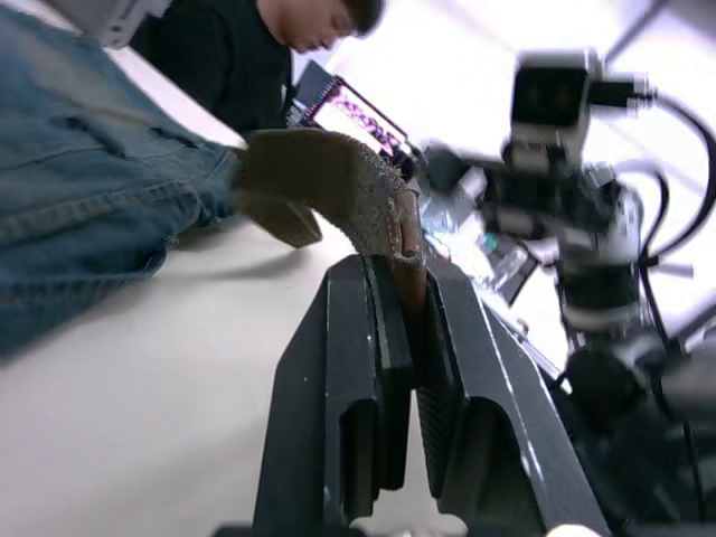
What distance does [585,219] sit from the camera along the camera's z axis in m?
0.25

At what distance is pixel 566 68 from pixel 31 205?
29.2 cm

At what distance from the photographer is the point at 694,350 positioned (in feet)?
1.13

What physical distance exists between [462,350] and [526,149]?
22.8 centimetres

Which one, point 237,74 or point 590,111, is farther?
point 237,74

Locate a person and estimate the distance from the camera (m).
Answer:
(246, 46), 0.904 m

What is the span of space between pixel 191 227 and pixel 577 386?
1.179 ft

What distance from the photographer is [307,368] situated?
0.208 feet

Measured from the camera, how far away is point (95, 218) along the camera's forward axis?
23.9 centimetres

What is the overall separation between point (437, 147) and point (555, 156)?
6.9cm

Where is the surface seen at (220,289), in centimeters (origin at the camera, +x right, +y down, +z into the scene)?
(-9.4, 1.6, 31.3)

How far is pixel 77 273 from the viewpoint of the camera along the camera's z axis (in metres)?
0.21

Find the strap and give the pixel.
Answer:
[358, 190]

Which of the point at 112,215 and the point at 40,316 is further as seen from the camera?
the point at 112,215

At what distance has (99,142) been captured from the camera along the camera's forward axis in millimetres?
294

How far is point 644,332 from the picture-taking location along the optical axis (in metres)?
0.37

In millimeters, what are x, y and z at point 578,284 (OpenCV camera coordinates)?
(192, 15, 371)

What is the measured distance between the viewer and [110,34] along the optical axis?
0.58 meters

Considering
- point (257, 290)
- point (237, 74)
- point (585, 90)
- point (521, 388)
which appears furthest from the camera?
point (237, 74)
